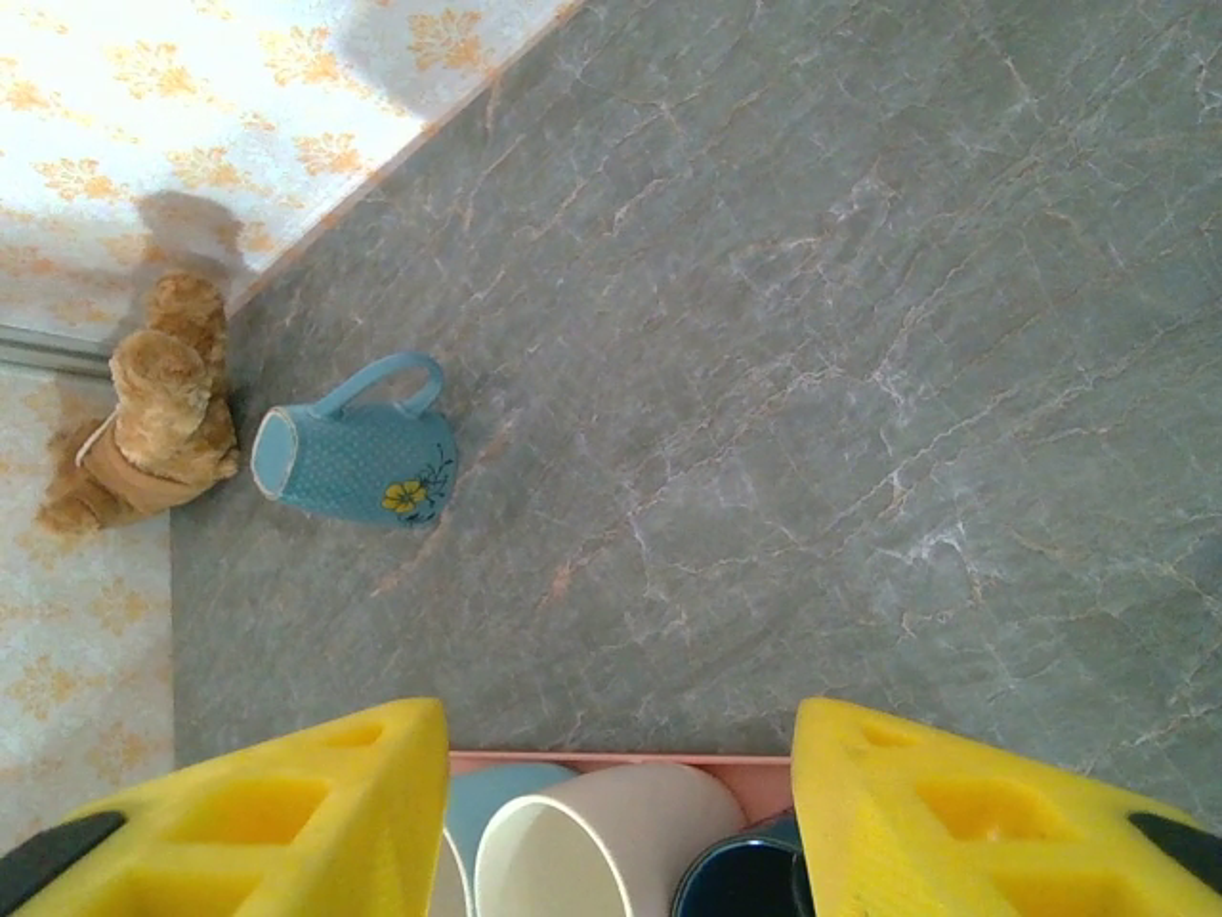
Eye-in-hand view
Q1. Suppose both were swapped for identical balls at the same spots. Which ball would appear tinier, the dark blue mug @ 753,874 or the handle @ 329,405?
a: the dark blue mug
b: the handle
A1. b

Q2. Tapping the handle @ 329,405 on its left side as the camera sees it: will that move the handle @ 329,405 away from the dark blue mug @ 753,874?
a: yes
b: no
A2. b

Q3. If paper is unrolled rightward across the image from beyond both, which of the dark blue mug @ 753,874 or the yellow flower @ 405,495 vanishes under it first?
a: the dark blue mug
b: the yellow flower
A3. b

